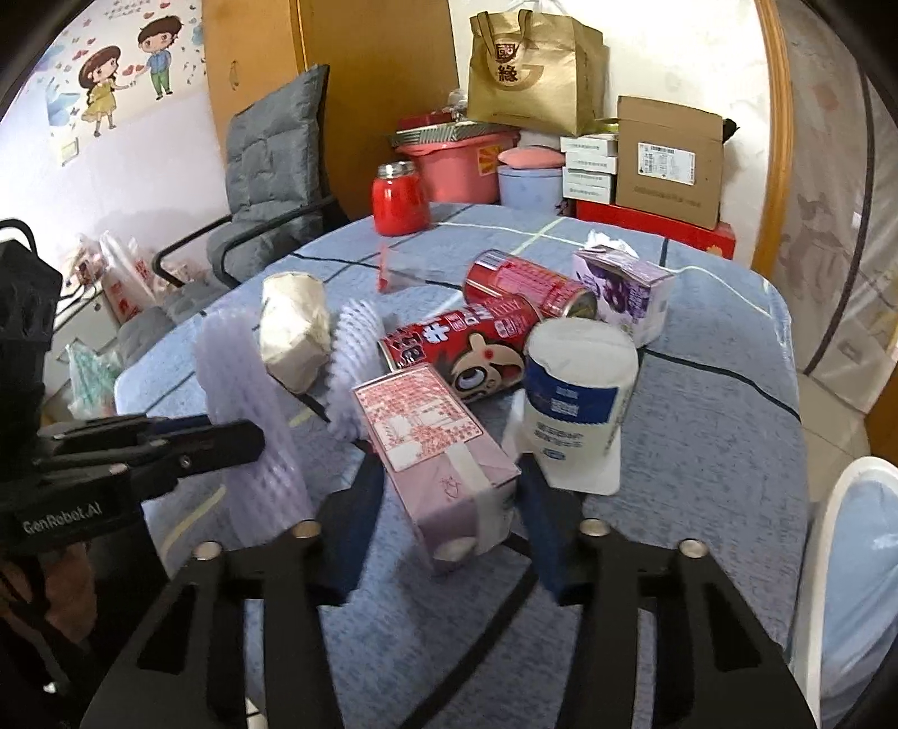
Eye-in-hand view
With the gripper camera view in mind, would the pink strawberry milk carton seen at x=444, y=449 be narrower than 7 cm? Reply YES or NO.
YES

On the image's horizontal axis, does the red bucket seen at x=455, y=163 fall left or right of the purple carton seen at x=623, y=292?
left

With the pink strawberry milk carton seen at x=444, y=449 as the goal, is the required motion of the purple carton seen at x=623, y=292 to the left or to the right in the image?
left

